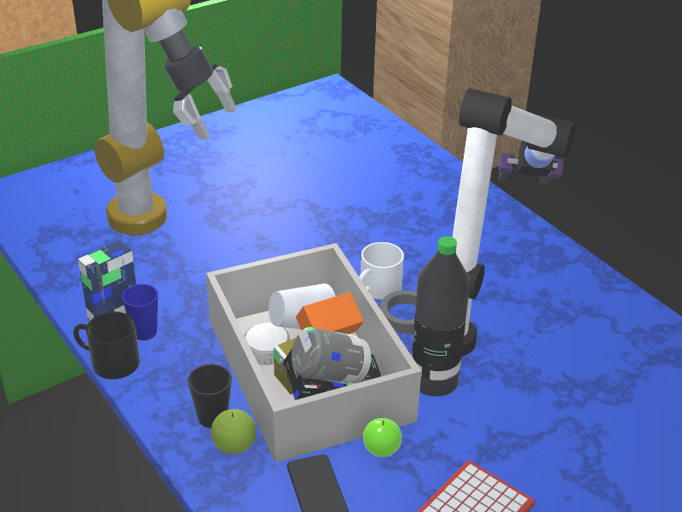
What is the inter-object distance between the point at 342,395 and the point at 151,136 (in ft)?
2.50

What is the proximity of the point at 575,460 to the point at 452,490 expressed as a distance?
0.752 ft

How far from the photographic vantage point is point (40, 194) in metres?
2.37

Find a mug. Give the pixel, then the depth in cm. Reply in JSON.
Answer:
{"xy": [382, 269], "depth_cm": 205.8}

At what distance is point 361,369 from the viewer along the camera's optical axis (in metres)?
1.76

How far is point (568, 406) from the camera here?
1879 mm

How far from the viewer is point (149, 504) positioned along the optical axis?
8.309 feet

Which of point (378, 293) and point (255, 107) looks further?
point (255, 107)

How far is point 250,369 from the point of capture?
5.870 feet

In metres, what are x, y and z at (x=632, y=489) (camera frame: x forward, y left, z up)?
(1.733, -0.476, -0.380)

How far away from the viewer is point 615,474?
1.76 metres

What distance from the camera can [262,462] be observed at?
5.793 ft

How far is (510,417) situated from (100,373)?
73.4 centimetres

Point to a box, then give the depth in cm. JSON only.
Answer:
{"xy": [106, 278], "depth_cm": 194.2}

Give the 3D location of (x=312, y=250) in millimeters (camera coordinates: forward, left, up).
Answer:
(2029, 54, 11)

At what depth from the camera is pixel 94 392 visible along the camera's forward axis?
2.83 m

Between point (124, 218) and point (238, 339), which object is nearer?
point (238, 339)

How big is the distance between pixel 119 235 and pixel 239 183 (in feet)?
1.03

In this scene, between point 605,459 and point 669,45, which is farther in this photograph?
point 669,45
